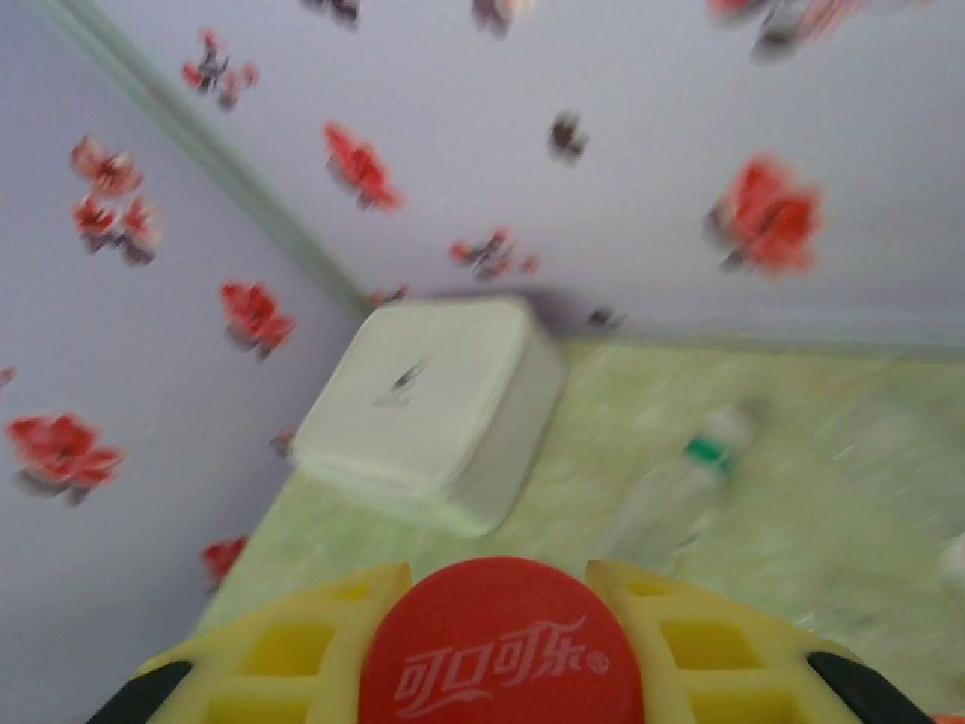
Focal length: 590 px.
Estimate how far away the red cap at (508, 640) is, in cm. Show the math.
Physical size ≈ 2.8 cm
Edge pixels: (373, 640), (626, 640)
Size in pixels = 626 - 373 = 253 px
Distance = focal length · physical size / size in pixels = 590 · 2.8 / 253 = 6.5 cm
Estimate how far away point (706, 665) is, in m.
0.063
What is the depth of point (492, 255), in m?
0.674
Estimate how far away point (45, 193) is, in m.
0.620
